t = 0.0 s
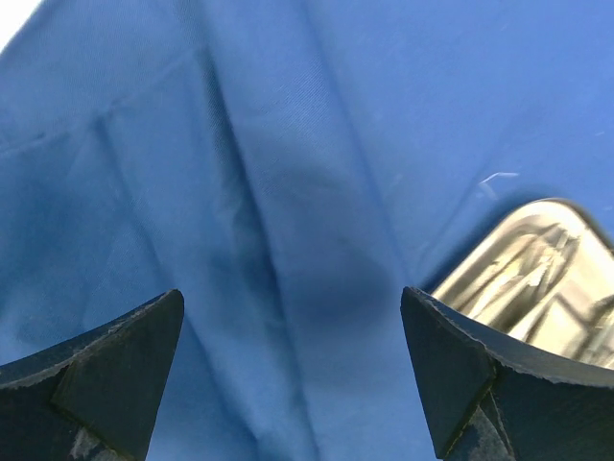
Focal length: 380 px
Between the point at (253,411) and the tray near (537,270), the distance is 7.0 inches.
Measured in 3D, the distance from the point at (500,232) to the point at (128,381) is 7.3 inches.
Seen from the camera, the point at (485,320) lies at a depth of 8.3 inches.
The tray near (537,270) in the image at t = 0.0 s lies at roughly 8.2 inches from the camera.
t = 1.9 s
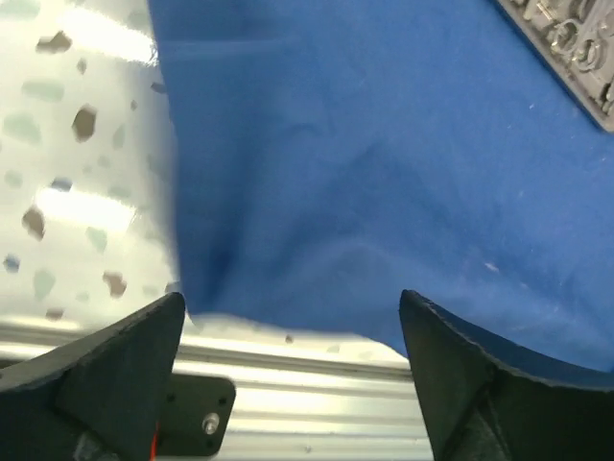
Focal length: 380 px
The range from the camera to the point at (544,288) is 15.7 inches.
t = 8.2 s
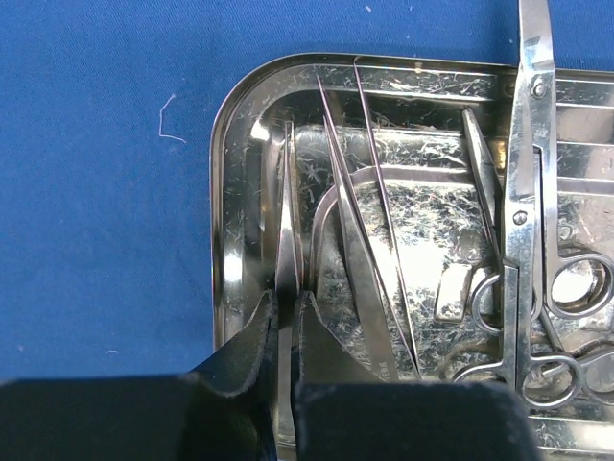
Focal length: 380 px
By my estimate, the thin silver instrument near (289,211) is 5.4 inches from the camera.
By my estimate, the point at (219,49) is 4.9 inches from the camera.
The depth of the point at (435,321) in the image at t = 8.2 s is 5.9 inches.
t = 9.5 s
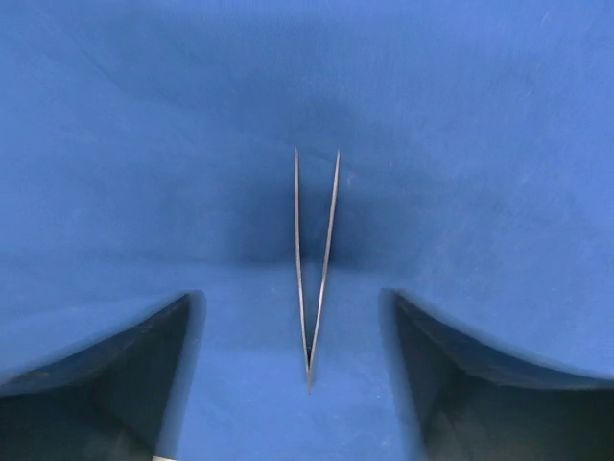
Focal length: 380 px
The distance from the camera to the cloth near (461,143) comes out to 6.1 inches.
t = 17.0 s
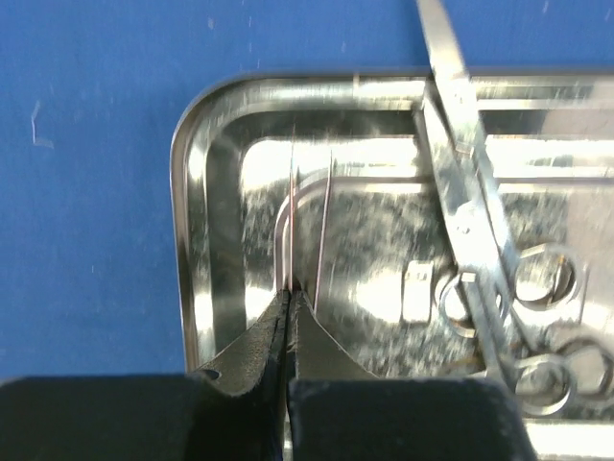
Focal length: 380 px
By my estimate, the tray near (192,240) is 5.9 inches from the camera.
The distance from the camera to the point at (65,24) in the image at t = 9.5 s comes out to 5.7 inches.
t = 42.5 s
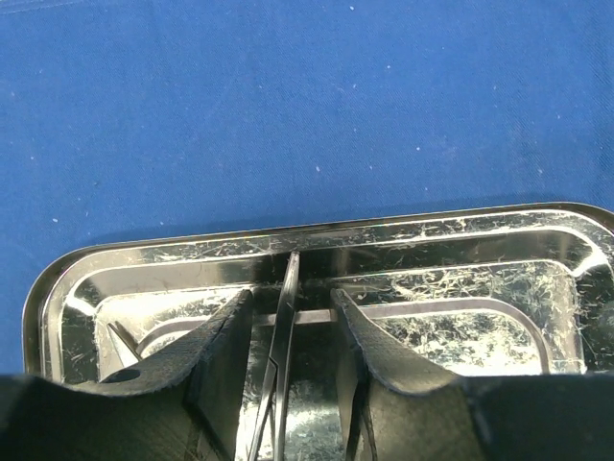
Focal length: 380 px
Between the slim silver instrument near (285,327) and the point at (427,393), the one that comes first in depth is the point at (427,393).
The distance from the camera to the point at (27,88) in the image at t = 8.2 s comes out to 5.1 inches.
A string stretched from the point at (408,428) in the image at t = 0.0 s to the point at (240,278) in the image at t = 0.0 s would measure 5.4 inches.
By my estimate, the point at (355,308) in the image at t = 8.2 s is 5.9 inches from the camera.
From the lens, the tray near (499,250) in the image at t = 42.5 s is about 5.8 inches away.
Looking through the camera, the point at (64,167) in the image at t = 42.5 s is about 6.5 inches away.
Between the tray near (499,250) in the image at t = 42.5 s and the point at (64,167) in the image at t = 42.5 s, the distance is 7.4 inches.
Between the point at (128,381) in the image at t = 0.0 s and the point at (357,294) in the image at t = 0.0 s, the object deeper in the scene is the point at (357,294) in the image at t = 0.0 s.
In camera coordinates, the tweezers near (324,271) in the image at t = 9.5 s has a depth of 7.1 inches.
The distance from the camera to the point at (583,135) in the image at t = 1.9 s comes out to 14.4 inches.
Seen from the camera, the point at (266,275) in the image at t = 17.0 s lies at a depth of 6.0 inches.
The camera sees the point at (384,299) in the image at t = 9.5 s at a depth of 7.3 inches.
